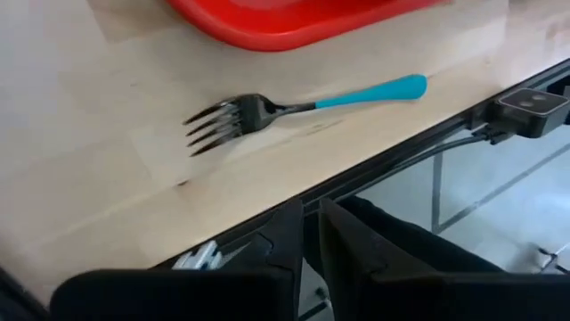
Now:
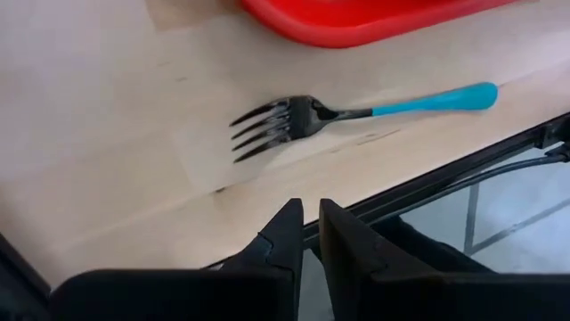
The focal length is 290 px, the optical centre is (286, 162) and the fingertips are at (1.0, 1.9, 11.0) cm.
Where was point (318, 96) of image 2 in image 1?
[265, 94]
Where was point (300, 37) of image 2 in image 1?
[240, 43]
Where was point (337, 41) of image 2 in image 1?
[275, 45]
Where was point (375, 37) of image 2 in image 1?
[309, 41]
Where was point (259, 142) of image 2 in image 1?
[212, 138]
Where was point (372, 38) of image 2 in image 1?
[306, 42]
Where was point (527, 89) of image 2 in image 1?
[453, 79]
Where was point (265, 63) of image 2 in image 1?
[213, 67]
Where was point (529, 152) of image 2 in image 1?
[461, 132]
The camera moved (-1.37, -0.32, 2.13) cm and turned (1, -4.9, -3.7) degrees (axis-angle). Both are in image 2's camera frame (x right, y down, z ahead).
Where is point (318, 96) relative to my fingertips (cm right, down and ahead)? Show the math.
In image 1: (265, 94)
Lens distortion: small
With the camera's turn undone = (265, 94) rotated by (-1, 4.9, 3.7) degrees = (294, 99)
Shift in x = 294 - 318 = -24 px
Pixels from centre = 294 - 286 = 8 px
Depth = (focal length · move right - pixels from centre · move ahead) / shift = (290 · (-1.37) - 8 · 2.13) / (-24) = (-397.3 - 17.04) / (-24) = -414.34 / (-24) = 17.3 cm
Right of the camera = (x - centre x) · depth / focal length = (318 - 286) · 17.3 / 290 = 1.9 cm
Down from the camera = (y - centre y) · depth / focal length = (96 - 162) · 17.3 / 290 = -3.9 cm
Offset = (right, down, depth) - fingertips = (1.9, -3.9, 17.3) - (1.0, 1.9, 11.0) = (0.9, -5.8, 6.3) cm
Between the fingers? no
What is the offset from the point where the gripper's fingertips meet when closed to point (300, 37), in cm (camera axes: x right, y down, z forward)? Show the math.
In image 1: (240, 43)
Lens distortion: small
With the camera's turn undone = (240, 43) rotated by (-1, 4.9, 3.7) degrees = (273, 48)
Shift in x = 273 - 300 = -27 px
Pixels from centre = 273 - 286 = -13 px
Depth = (focal length · move right - pixels from centre · move ahead) / shift = (290 · (-1.37) - (-13) · 2.13) / (-27) = (-397.3 - (-27.69)) / (-27) = -369.61 / (-27) = 13.7 cm
Right of the camera = (x - centre x) · depth / focal length = (300 - 286) · 13.7 / 290 = 0.7 cm
Down from the camera = (y - centre y) · depth / focal length = (37 - 162) · 13.7 / 290 = -5.9 cm
Offset = (right, down, depth) - fingertips = (0.7, -5.9, 13.7) - (1.0, 1.9, 11.0) = (-0.3, -7.8, 2.7) cm
Between the fingers? no
